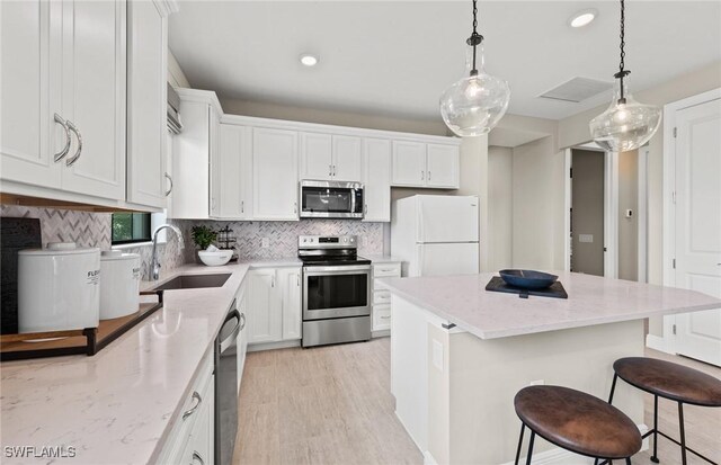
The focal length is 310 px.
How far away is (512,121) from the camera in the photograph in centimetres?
402

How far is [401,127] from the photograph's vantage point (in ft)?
13.6

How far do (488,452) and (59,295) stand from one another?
6.04 feet

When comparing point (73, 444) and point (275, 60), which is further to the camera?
point (275, 60)

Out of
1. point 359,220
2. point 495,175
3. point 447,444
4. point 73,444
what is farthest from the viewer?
point 495,175

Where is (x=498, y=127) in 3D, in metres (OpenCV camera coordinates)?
(1.80, -1.36, 3.97)

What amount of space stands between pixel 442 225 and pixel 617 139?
1.73 m

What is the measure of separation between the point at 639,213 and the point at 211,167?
5.64m

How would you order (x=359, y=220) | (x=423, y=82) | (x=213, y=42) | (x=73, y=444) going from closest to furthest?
(x=73, y=444)
(x=213, y=42)
(x=423, y=82)
(x=359, y=220)

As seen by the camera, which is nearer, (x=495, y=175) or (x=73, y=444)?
(x=73, y=444)

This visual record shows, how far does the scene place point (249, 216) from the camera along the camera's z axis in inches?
130

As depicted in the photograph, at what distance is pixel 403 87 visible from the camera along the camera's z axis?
125 inches

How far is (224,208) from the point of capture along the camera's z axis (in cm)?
319

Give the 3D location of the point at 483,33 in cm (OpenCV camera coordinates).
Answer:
(93, -151, 231)

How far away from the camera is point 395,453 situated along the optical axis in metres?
1.72

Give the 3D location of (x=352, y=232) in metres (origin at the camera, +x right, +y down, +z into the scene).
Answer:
(-0.11, 0.00, 3.96)

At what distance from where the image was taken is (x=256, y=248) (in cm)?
360

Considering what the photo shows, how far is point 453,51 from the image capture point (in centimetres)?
254

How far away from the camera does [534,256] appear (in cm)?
453

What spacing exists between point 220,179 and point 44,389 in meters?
2.71

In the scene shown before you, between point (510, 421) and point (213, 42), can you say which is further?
point (213, 42)

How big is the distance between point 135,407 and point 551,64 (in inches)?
142

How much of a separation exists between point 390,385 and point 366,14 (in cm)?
275
